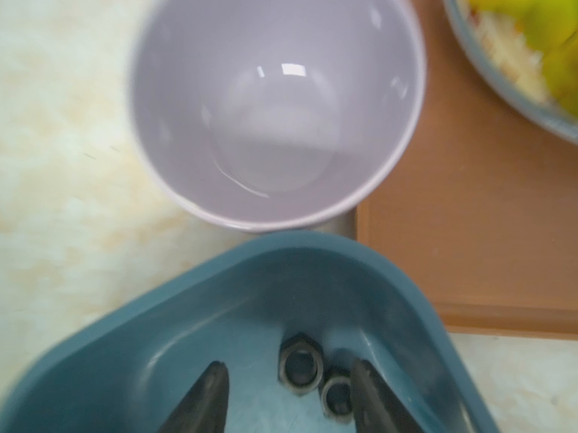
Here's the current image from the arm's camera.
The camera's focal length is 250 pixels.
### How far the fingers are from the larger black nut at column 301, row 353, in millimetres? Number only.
46

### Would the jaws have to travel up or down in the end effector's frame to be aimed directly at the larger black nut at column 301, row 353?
down

